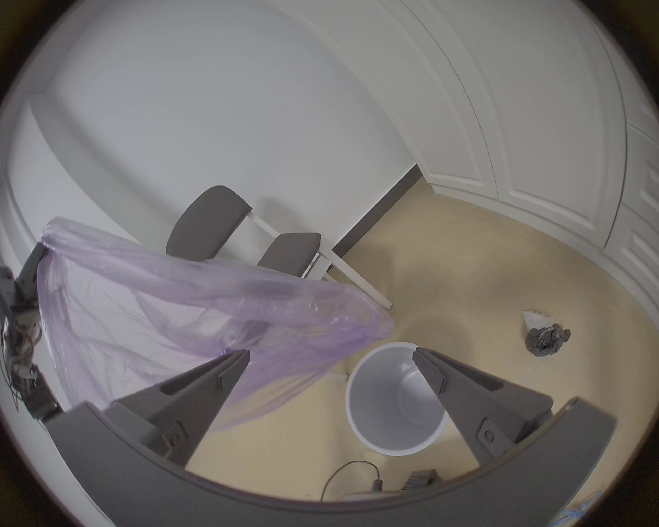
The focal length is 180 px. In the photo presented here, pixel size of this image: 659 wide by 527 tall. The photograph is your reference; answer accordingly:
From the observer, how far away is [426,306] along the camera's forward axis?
1.887 feet

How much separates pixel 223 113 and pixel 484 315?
4.196 feet

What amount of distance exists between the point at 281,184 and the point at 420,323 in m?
0.86

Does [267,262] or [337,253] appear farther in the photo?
[337,253]

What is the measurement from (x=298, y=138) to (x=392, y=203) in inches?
25.55

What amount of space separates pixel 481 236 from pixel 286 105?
1.01 meters

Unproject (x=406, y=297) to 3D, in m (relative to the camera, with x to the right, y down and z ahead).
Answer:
(0.300, 0.132, 0.654)

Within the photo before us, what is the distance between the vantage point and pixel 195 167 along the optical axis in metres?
0.66

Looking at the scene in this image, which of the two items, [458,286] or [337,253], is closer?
[458,286]

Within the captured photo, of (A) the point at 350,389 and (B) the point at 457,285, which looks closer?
(A) the point at 350,389

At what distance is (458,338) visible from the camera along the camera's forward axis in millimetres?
441

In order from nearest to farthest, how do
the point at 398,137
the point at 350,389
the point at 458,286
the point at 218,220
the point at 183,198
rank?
the point at 350,389, the point at 458,286, the point at 218,220, the point at 183,198, the point at 398,137

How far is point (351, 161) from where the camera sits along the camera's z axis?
0.85 metres

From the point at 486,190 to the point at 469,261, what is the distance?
27.3 centimetres

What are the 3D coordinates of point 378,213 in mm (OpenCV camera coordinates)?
(292, -304, 1033)

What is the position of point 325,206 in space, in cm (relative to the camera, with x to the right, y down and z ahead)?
(-2.5, -30.9, 93.6)

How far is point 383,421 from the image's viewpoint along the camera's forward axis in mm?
343

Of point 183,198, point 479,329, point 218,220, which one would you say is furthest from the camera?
point 183,198

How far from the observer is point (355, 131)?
2.553ft

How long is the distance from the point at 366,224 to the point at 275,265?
0.69m

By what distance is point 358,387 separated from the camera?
37.0cm

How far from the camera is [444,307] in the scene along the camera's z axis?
0.53m

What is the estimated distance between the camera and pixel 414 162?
93.5 cm
